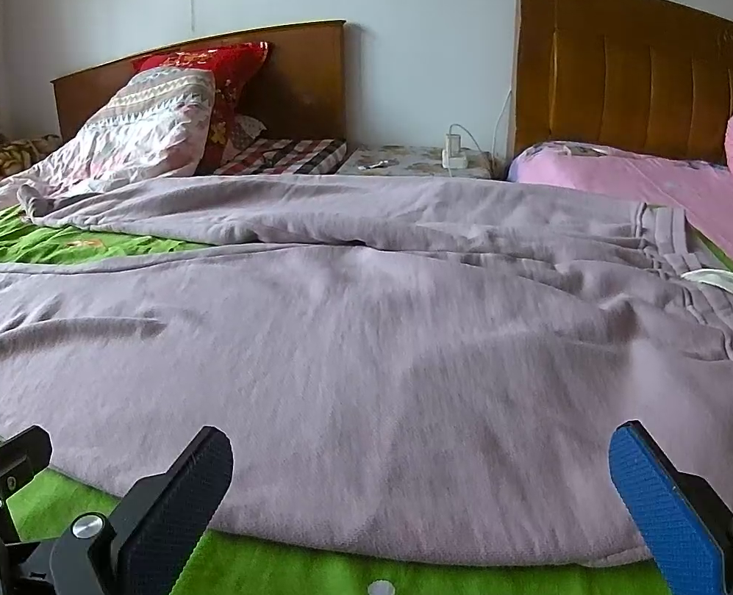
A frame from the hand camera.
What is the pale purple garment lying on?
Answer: a green sheet
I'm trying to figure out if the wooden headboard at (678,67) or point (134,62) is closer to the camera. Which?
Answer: wooden headboard at (678,67)
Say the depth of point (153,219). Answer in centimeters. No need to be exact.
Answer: 45
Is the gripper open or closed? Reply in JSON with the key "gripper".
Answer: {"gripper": "open"}
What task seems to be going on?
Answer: The gripper seems to be about to fold or straighten a pair of pants on a bed.
